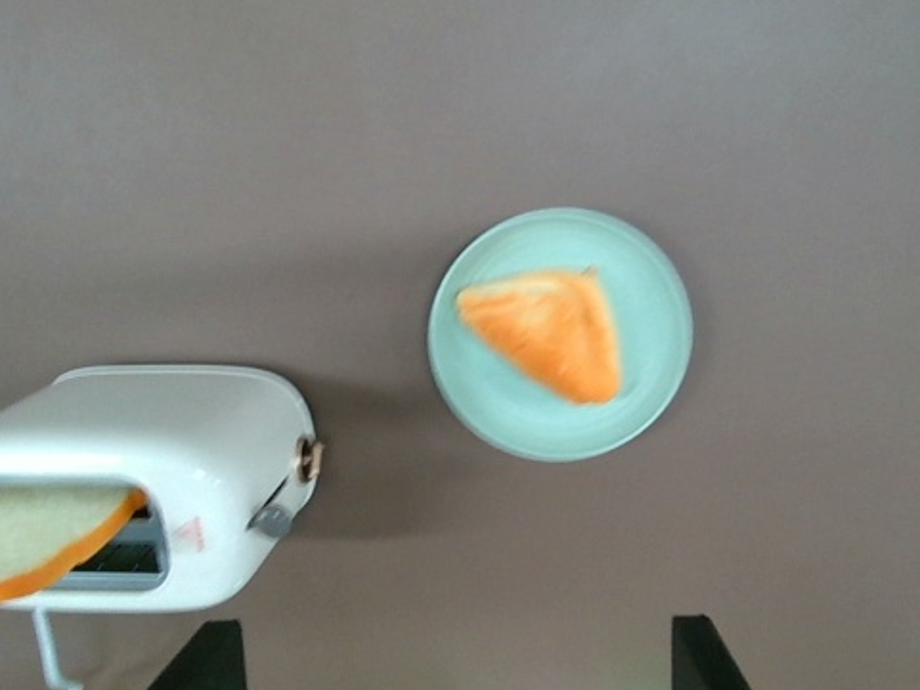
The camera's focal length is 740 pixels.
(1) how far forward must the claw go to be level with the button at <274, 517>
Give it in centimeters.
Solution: 32.9 centimeters
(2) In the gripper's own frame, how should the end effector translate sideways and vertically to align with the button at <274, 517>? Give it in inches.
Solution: Left 6.0 inches and down 3.8 inches
